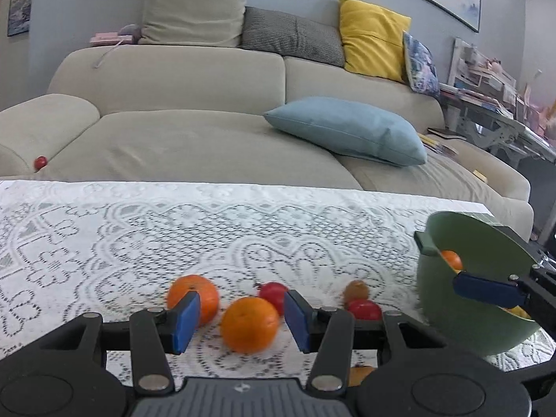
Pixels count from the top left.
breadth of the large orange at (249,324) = 0.04 meters
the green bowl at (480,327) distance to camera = 0.19 meters
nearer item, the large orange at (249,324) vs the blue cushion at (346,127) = the large orange
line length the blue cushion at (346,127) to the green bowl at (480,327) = 0.62 meters
